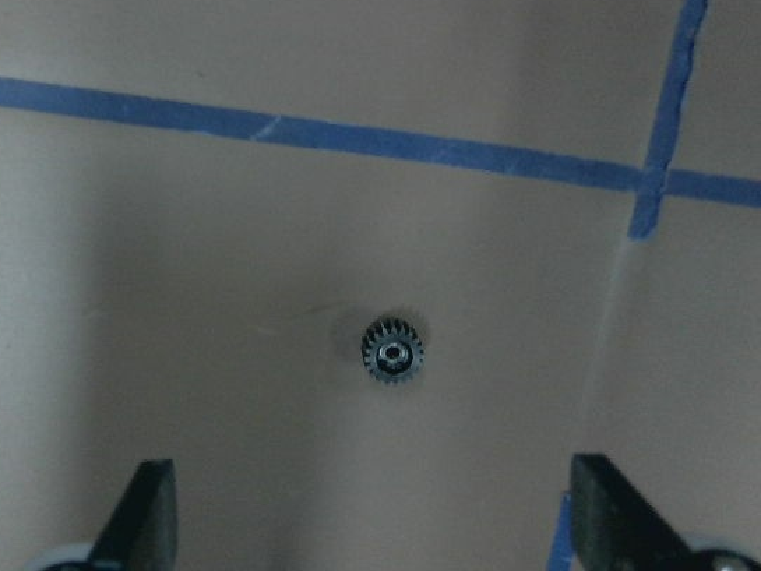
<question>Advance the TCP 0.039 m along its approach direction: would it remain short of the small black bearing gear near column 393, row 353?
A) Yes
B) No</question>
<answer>A)</answer>
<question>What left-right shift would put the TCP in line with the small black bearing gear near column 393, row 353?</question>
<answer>0.015 m to the right</answer>
